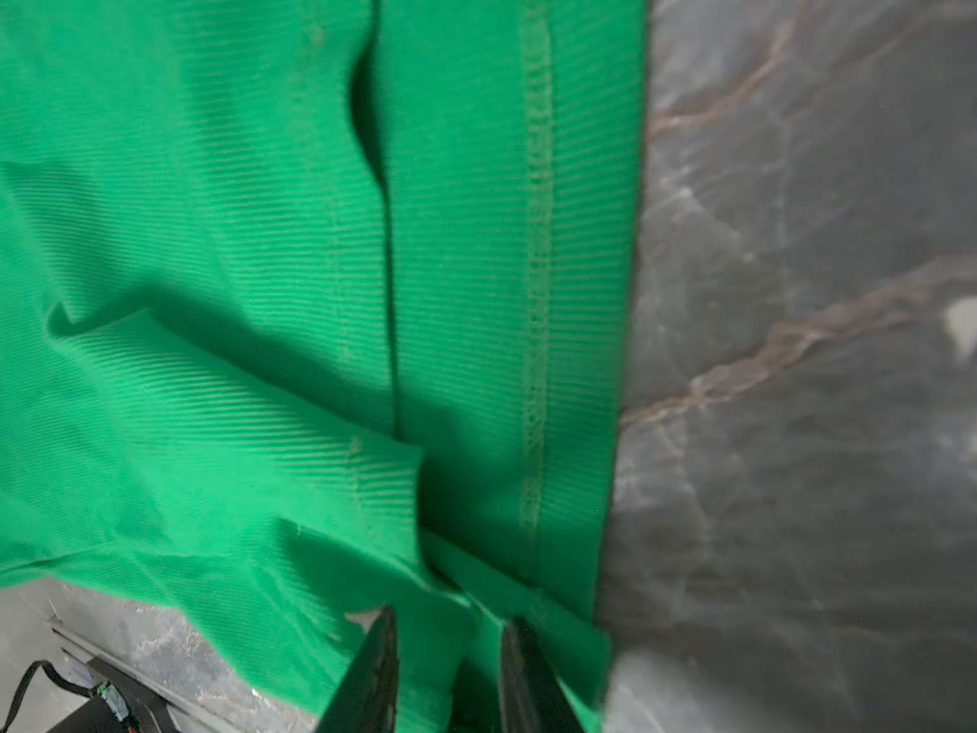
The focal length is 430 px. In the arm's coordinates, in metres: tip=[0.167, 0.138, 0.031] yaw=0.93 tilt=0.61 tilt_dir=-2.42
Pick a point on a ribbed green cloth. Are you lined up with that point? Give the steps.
Ribbed green cloth: pixel (250, 392)
Where the gripper would land, going straight down: (473, 601)
Offset right in the picture ≈ -0.061 m
Offset up in the picture ≈ 0.040 m
Picture right, in the arm's axes = (cos(yaw), sin(yaw)) = (cos(0.93), sin(0.93)) = (0.598, 0.802)
Picture up, in the arm's axes = (-sin(yaw), cos(yaw)) = (-0.802, 0.598)
Move = offset right × picture right + offset up × picture up = -0.061 × (0.598, 0.802) + 0.040 × (-0.802, 0.598) = (-0.069, -0.025) m
Target = tip + move = (0.167, 0.138) + (-0.069, -0.025) = (0.098, 0.113) m
Distance to move = √((-0.069)² + (-0.025)²) = 0.073 m
Lined up (within 0.02 m)? 0.073 ≥ 0.02, so no
